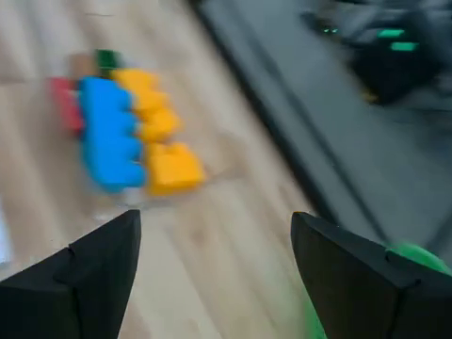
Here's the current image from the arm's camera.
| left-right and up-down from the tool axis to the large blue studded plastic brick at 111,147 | Left 3.6 inches / down 1.3 inches. |
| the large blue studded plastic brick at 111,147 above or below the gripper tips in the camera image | Above. |
